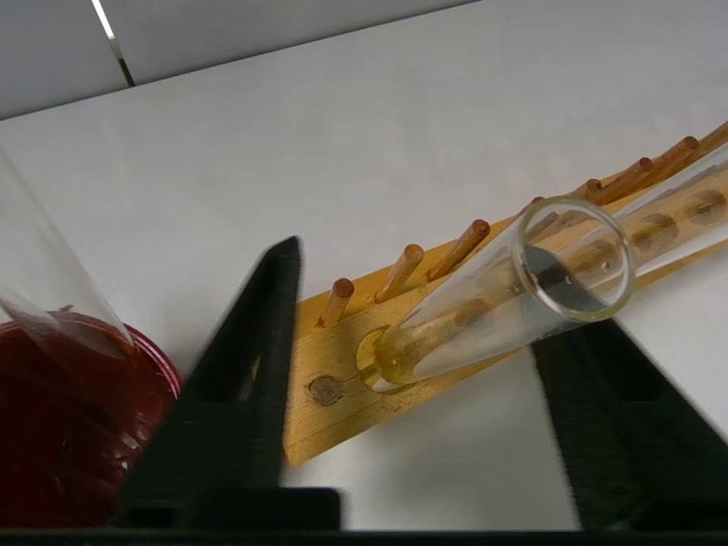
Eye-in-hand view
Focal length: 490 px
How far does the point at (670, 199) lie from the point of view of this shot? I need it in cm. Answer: Around 19.6 cm.
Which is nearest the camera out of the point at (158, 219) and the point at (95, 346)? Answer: The point at (95, 346).
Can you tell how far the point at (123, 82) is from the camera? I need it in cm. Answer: Around 27.7 cm.
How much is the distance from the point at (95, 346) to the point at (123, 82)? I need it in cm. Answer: Around 19.0 cm.
